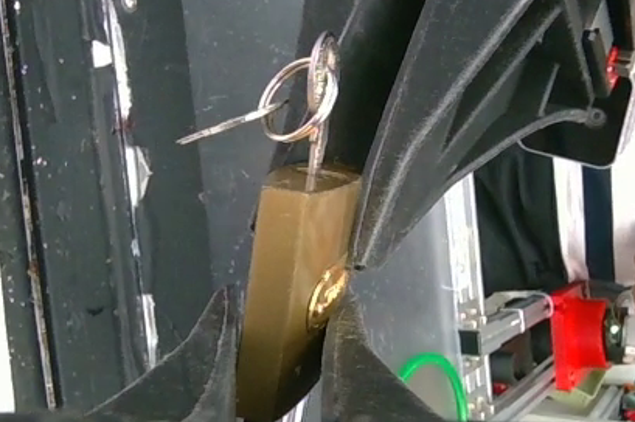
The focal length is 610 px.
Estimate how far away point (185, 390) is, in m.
0.088
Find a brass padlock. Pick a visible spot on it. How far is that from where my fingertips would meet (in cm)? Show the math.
Where the fingertips would meet: at (285, 312), depth ≈ 14.9 cm
Brass padlock: at (298, 273), depth ≈ 10.9 cm
Ahead = object depth - fingertip depth = 10.9 - 14.9 = -4.0 cm
Right of the fingertips ≈ 0.4 cm
Down from the fingertips ≈ -1.2 cm
Total distance = sqrt(ahead^2 + right^2 + down^2) = sqrt((-4.0)^2 + 0.4^2 + (-1.2)^2) = 4.2 cm
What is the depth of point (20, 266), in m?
0.341
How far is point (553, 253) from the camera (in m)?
0.937
